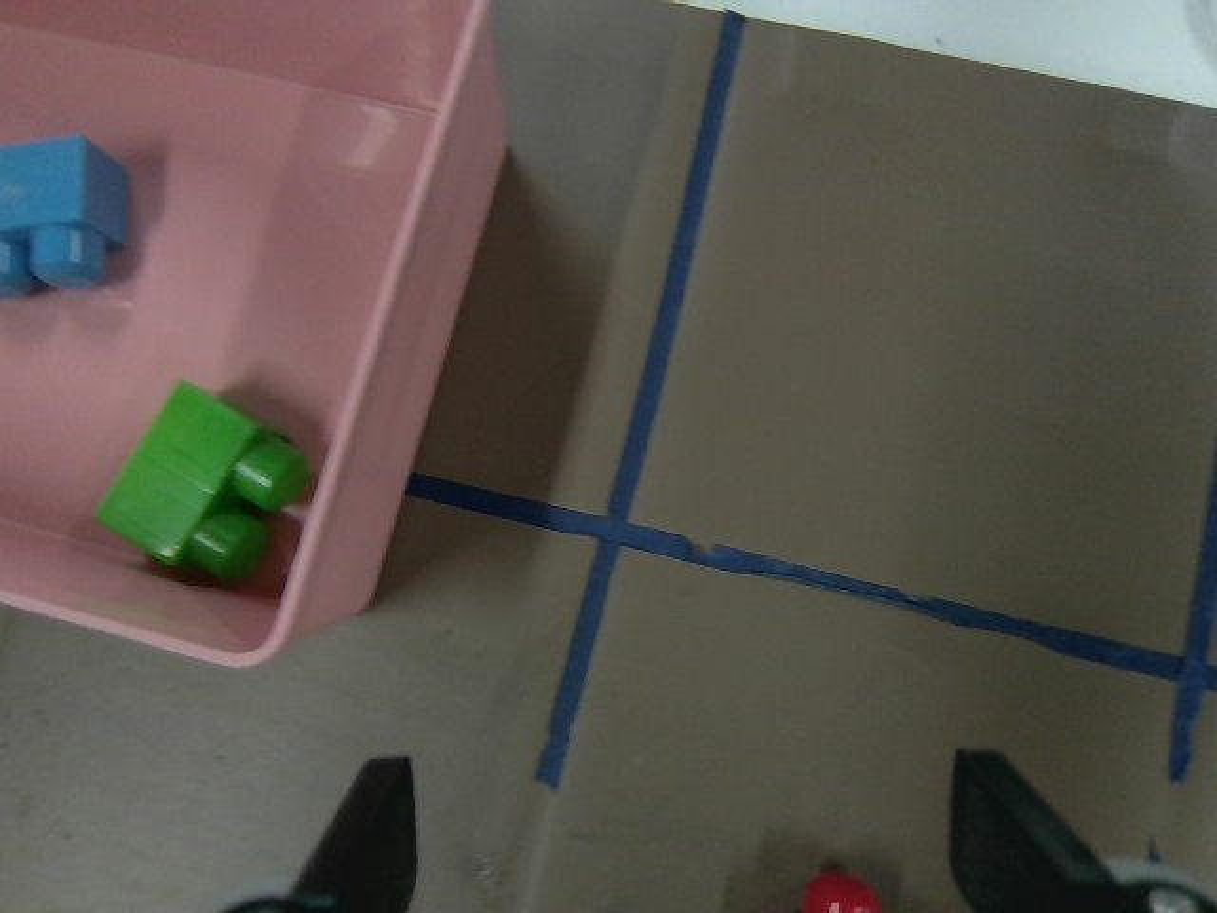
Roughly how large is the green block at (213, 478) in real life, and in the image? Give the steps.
Real size ~ 6.4 cm
Edge pixels: (162, 562), (250, 419)
Apparent size = sqrt((250 - 162)**2 + (562 - 419)**2) = 168 px
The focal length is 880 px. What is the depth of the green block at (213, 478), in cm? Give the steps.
Depth = focal length * real size / apparent size = 880 * 6.4 / 168 = 33.5 cm
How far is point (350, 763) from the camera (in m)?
0.358
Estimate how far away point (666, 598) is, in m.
0.359
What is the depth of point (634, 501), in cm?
36.5
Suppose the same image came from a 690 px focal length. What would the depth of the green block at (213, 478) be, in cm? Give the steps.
Depth = focal length * real size / apparent size = 690 * 6.4 / 168 = 26.3 cm
